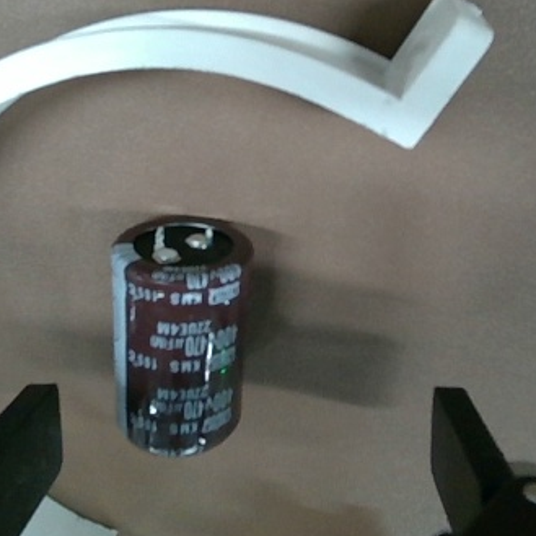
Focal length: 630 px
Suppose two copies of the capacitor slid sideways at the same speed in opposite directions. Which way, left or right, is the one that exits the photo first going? left
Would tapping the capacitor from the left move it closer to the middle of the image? yes
